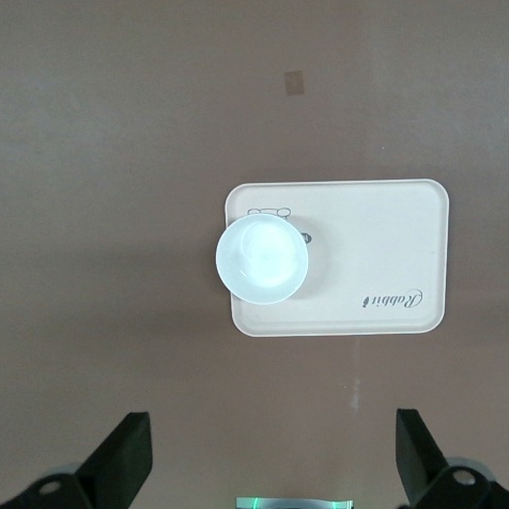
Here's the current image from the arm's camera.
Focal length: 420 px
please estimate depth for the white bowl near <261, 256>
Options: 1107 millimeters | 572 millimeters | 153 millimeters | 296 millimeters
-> 572 millimeters
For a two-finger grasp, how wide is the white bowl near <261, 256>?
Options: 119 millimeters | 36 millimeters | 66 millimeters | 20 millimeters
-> 119 millimeters
